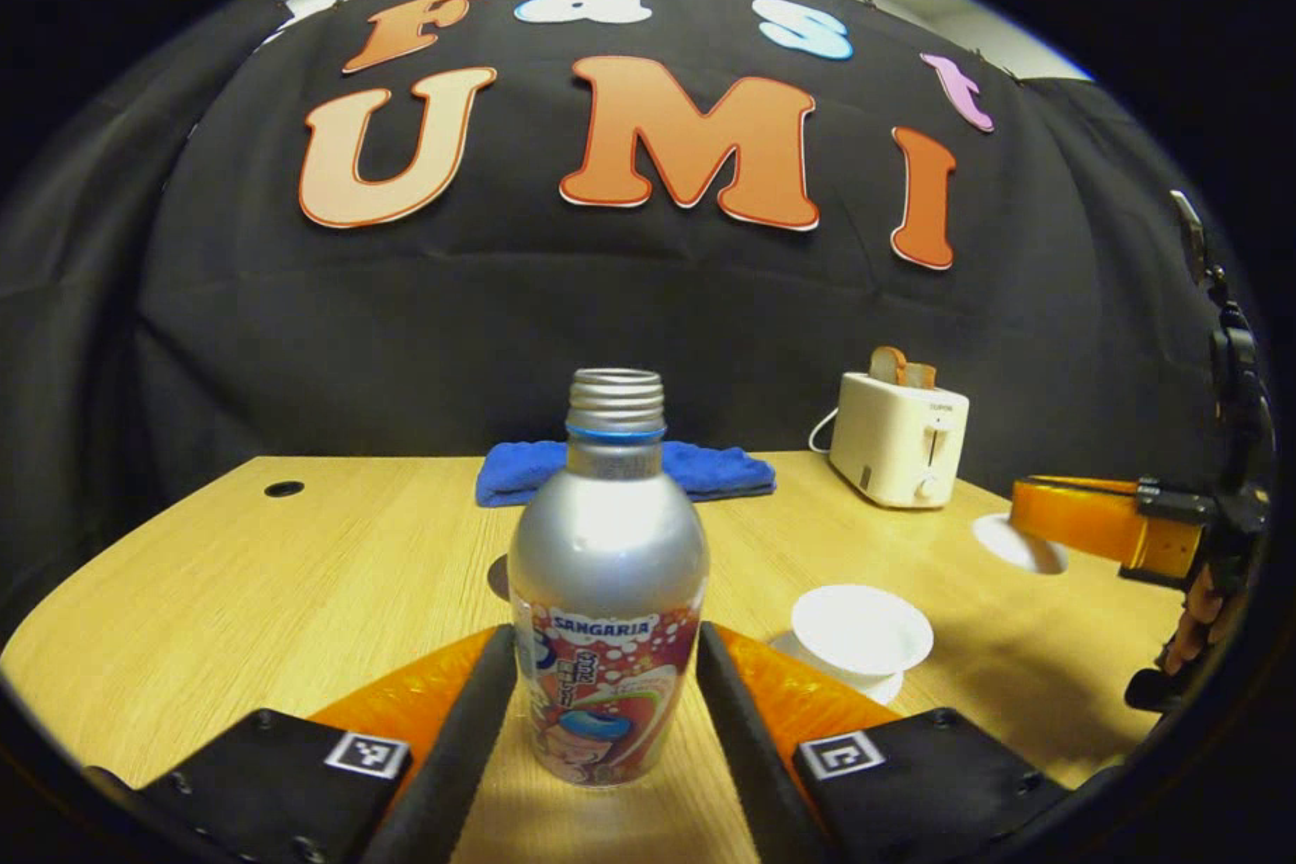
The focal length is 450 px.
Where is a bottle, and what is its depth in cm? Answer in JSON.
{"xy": [608, 573], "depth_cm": 10.8}
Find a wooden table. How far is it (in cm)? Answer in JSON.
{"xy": [316, 566], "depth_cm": 30.1}
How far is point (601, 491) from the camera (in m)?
0.118
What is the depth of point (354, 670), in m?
0.201
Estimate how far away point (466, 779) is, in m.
0.075
